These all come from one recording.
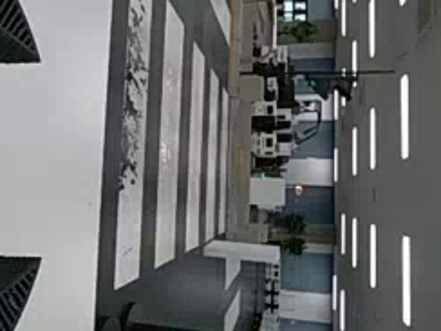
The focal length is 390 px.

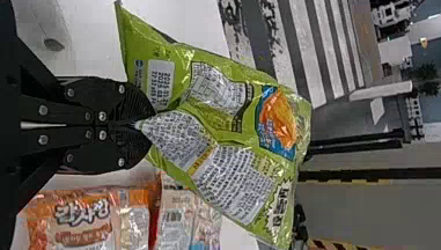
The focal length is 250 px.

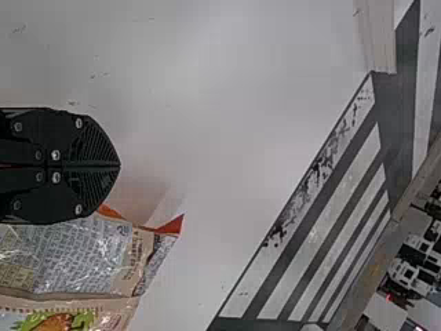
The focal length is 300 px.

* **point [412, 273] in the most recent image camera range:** 7.51 metres
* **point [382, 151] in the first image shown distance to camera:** 7.61 metres
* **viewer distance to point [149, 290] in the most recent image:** 0.35 metres
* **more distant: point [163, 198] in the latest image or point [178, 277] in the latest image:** point [178, 277] in the latest image
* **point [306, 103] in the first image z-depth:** 11.68 metres
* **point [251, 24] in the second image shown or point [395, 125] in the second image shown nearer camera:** point [251, 24] in the second image shown
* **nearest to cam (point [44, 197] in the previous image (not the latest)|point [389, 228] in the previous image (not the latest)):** point [44, 197] in the previous image (not the latest)
